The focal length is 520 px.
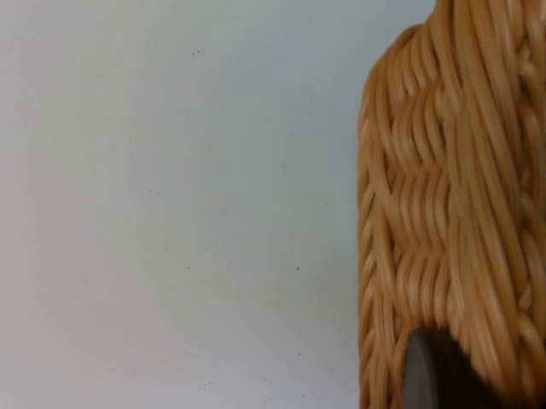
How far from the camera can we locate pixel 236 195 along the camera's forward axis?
0.303m

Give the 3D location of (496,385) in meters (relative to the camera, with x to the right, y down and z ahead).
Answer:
(0.042, 0.033, 0.101)

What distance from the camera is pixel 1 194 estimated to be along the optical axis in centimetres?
24.1

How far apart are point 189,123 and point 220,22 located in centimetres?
6.7

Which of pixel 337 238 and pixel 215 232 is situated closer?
pixel 215 232

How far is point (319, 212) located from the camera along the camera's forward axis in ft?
1.088

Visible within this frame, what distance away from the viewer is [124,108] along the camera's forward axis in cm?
27.4

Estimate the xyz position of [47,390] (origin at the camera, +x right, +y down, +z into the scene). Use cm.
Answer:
(-10.5, 8.1, 24.2)

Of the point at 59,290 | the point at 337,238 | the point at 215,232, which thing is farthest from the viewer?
the point at 337,238

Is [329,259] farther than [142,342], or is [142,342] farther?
[329,259]

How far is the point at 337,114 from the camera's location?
13.70 inches

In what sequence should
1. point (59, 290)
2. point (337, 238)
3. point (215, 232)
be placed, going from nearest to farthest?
point (59, 290) < point (215, 232) < point (337, 238)

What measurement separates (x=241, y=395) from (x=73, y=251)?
0.119 m

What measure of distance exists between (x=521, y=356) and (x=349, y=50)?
293 mm

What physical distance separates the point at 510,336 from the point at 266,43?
262 millimetres

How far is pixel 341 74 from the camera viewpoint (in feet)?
1.164

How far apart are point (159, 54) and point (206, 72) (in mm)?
27

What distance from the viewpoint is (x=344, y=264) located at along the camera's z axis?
0.337m

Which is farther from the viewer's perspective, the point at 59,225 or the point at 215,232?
the point at 215,232

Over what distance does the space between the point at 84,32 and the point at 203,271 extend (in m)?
0.138

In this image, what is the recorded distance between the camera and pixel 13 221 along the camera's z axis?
0.242 meters

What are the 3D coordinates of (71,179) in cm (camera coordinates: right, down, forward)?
(-10.0, -1.7, 25.7)

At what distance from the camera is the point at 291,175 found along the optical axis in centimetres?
32.3
